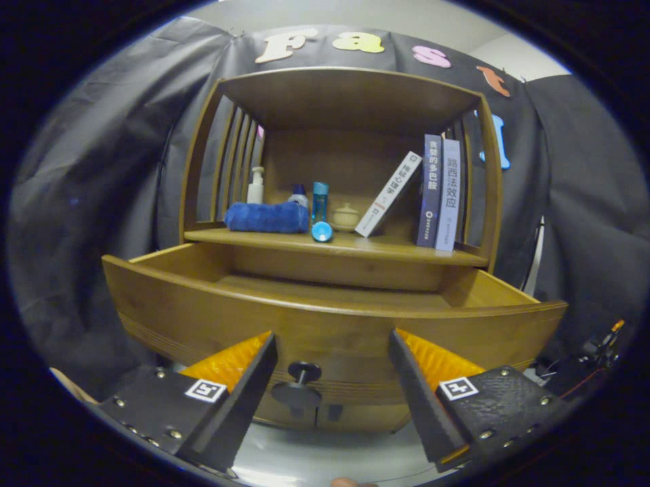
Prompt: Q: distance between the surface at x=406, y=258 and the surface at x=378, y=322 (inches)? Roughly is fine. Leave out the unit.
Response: 8

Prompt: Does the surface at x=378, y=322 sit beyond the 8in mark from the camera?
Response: no

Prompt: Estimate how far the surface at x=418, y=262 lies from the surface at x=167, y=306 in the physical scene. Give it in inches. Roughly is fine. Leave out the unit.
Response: 13

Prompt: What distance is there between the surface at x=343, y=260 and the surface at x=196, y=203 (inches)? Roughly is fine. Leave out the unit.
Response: 13

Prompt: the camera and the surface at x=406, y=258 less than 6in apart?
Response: no

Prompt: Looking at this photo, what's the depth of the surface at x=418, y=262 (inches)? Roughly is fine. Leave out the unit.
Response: 12

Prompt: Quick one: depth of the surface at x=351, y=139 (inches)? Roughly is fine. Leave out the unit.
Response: 24

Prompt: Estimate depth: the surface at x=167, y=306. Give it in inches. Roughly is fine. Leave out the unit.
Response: 6

